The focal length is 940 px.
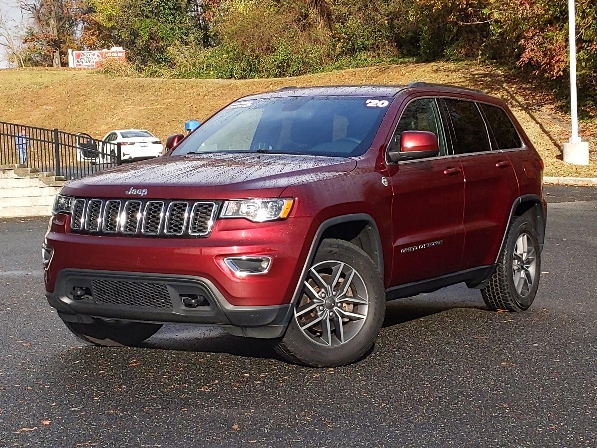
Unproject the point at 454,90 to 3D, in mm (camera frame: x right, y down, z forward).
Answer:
(1260, -1080, 7605)

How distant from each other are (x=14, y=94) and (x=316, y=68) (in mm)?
15559

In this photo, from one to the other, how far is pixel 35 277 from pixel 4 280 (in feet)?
1.18

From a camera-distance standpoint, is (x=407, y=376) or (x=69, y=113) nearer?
(x=407, y=376)

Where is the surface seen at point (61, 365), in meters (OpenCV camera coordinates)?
(-1.55, 0.92, 6.14)

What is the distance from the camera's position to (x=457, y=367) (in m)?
5.99

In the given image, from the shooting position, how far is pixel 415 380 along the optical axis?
223 inches

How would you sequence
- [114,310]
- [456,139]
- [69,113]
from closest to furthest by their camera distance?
[114,310] < [456,139] < [69,113]

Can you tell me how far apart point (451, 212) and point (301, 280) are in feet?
5.91

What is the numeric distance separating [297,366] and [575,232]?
28.2ft

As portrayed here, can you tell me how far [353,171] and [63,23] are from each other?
76.4 meters

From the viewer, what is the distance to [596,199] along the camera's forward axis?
18578 mm

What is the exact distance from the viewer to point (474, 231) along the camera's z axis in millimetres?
7168

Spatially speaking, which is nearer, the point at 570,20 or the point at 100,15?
the point at 570,20

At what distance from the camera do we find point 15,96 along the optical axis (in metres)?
46.9

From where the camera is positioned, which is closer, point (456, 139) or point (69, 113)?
point (456, 139)

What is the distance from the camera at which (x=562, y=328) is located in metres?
7.21

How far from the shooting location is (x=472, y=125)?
25.0 feet

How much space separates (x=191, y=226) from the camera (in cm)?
541

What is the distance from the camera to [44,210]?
18.8 m

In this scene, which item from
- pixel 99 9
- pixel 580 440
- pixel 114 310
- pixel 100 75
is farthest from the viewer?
pixel 99 9

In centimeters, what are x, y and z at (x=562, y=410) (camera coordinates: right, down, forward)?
(142, 100, 506)

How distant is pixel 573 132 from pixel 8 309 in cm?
1913
